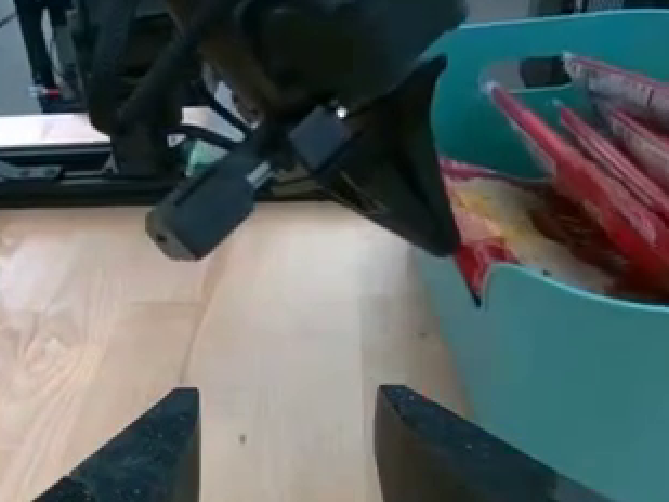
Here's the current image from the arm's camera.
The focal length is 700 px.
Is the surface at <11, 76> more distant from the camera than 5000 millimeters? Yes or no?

No.

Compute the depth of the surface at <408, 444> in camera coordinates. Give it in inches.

3.6 inches.

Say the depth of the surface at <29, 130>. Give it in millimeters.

617 millimeters.

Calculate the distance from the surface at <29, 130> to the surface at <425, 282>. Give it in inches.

16.3 inches.

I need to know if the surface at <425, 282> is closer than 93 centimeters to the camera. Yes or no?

Yes.

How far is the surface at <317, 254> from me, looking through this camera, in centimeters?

44.7 centimeters.

